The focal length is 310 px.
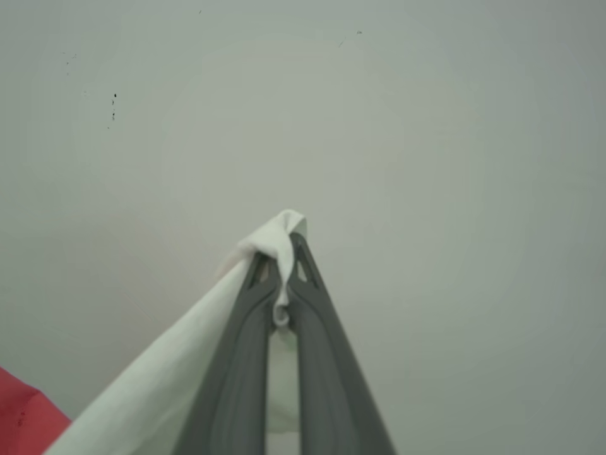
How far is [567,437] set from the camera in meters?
0.370

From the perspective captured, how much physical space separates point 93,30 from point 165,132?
18.3cm

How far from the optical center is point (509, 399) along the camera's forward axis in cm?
37.5

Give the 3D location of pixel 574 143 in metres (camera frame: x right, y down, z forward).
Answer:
(0.298, -0.093, 0.347)

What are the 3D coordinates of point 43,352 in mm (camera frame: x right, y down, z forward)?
(-446, 217, 489)

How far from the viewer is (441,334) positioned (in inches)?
14.88

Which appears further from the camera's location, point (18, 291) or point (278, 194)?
point (18, 291)

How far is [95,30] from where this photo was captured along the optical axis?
0.399m

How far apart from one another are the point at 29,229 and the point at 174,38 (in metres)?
0.381

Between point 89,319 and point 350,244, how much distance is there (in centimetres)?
42.4

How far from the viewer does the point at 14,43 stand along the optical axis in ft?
1.382

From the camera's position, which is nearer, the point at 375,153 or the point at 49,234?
the point at 375,153

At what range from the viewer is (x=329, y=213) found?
1.257 feet

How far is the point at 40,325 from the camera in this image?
0.482 m

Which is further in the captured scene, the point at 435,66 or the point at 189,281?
the point at 189,281

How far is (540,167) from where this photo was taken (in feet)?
1.171

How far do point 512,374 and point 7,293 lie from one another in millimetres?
770

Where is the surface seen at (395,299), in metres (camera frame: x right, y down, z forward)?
(0.111, 0.087, 0.382)

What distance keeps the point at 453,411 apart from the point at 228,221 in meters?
0.370

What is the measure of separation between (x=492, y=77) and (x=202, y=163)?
356 mm

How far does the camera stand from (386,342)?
390mm
